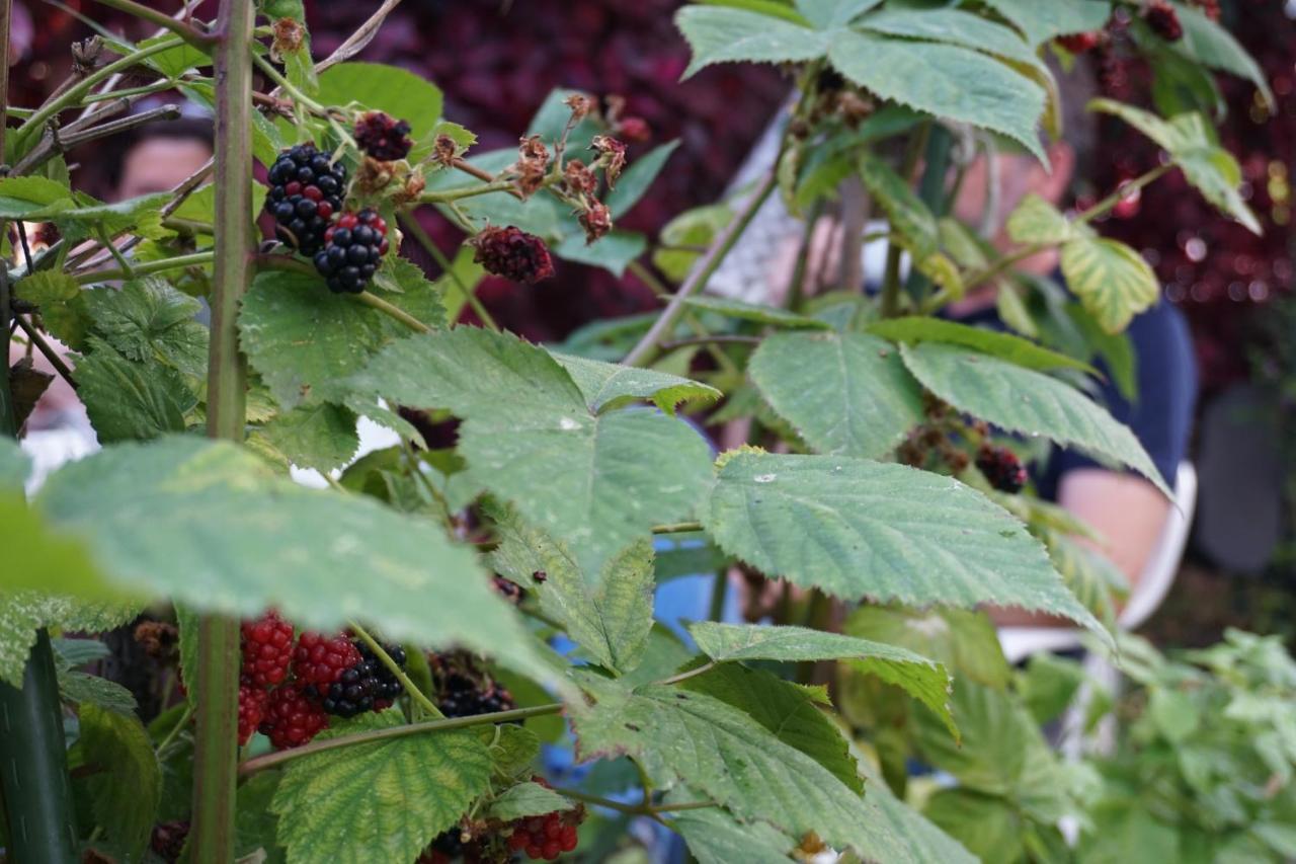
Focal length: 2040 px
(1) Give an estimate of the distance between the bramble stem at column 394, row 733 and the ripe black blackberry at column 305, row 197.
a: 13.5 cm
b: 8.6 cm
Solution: a
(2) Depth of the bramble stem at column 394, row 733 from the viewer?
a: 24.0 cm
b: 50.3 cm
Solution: b
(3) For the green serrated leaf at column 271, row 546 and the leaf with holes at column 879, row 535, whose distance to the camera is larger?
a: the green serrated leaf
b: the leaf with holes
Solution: b
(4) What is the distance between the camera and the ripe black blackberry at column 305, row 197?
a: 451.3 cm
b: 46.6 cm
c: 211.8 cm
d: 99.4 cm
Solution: b
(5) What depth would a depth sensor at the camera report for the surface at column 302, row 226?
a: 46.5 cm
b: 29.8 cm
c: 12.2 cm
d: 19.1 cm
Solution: a
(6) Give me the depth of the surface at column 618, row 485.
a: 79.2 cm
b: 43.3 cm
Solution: b
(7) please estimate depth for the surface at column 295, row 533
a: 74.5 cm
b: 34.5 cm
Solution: b
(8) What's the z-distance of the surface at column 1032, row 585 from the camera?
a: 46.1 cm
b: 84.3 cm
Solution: a
